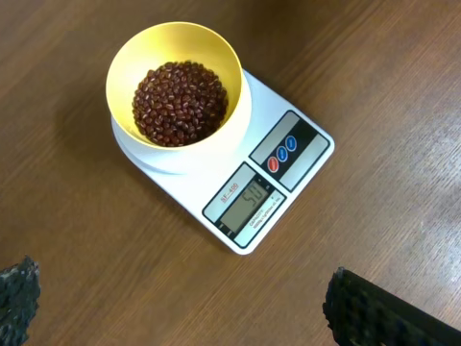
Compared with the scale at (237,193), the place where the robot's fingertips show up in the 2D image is lower.
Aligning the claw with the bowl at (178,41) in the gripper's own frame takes 0.01 meters left and 0.05 meters up.
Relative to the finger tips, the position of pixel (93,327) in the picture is lower.
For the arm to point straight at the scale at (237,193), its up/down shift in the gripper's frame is 0.08 meters down.
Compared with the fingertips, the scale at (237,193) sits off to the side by 0.05 meters right.
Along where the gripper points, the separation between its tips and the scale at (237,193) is 0.20 meters.
